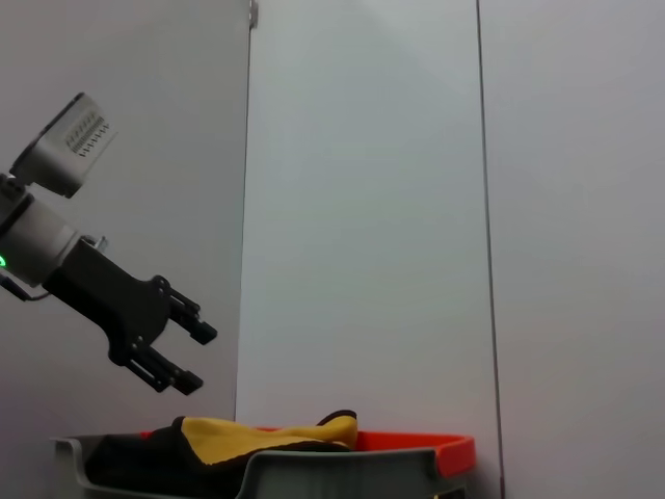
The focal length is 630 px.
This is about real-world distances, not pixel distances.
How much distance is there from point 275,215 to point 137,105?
0.214m

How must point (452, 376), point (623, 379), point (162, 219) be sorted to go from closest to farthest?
1. point (623, 379)
2. point (452, 376)
3. point (162, 219)

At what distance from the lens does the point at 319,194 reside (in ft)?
2.568

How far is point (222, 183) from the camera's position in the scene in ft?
2.752

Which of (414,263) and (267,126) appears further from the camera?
(267,126)

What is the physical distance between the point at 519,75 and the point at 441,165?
119 millimetres

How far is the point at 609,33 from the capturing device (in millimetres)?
590

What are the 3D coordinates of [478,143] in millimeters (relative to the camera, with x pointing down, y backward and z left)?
(-112, -658, -145)

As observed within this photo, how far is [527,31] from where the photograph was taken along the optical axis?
0.640 meters

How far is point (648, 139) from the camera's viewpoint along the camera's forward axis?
556mm

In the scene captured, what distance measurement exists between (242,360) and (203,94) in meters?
0.353

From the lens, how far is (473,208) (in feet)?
2.135

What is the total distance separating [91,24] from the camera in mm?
731

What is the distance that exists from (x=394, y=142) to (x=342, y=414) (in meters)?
0.313

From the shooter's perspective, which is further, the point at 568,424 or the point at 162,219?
the point at 162,219

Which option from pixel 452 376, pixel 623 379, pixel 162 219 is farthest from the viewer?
pixel 162 219

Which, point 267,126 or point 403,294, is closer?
point 403,294

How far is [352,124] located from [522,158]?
0.225 meters

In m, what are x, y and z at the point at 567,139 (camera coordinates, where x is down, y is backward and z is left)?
(-0.105, -0.599, -0.216)

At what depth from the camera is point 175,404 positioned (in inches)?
29.60

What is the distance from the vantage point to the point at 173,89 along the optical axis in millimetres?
799

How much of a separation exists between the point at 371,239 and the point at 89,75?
371 millimetres

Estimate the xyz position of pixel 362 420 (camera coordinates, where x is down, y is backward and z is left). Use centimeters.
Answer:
(18.8, -69.9, -2.5)
